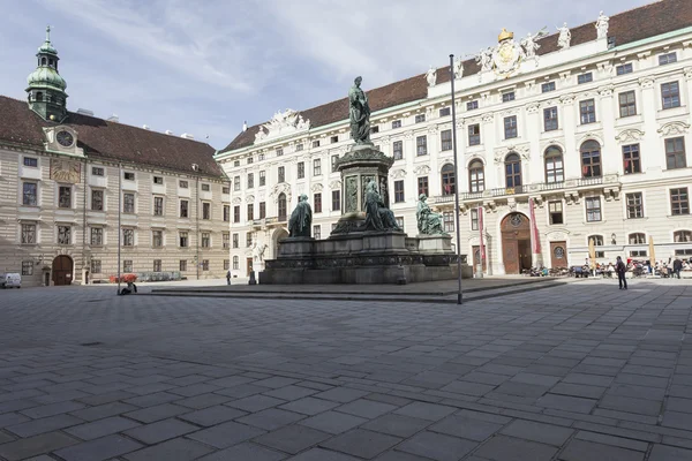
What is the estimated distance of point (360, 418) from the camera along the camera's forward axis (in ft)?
13.1

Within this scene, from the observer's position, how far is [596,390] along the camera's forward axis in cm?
471

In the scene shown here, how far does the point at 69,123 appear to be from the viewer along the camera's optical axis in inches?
1898

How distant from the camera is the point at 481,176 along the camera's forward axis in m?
42.4

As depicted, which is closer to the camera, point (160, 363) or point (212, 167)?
point (160, 363)

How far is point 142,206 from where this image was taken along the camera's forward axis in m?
50.0

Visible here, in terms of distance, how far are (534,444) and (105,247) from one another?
1984 inches

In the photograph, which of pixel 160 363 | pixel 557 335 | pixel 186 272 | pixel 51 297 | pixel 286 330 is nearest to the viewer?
pixel 160 363

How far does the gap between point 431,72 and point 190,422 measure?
4563cm

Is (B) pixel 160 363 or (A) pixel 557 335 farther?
(A) pixel 557 335

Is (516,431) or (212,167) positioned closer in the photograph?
(516,431)

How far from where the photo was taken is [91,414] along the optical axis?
14.0 feet

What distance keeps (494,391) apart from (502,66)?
41686 millimetres

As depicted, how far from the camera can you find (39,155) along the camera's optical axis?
4297 cm

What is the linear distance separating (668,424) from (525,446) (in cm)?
131

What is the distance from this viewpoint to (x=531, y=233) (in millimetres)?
38562

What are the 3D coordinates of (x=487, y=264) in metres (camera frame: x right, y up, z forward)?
(12.08, -2.91, 40.56)

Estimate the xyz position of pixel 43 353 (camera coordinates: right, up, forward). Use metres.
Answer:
(-4.82, -1.96, 7.55)

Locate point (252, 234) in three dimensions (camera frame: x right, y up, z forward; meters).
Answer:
(-11.39, -0.49, 57.53)

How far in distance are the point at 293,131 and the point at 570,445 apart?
54.1m

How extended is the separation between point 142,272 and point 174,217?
7461 millimetres

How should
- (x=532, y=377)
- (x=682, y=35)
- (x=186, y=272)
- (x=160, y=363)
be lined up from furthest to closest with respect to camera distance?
1. (x=186, y=272)
2. (x=682, y=35)
3. (x=160, y=363)
4. (x=532, y=377)

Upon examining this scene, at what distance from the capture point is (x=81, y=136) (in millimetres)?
47719
